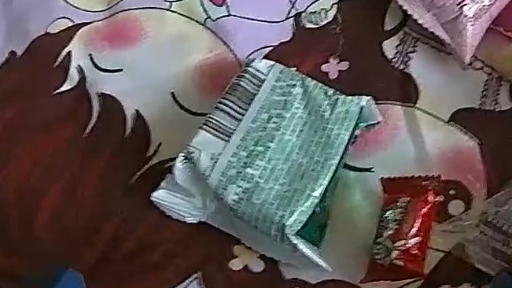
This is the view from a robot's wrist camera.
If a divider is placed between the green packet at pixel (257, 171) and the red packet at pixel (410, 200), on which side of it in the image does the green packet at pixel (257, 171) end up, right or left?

left

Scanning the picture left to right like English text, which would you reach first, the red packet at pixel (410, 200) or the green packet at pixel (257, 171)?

the green packet

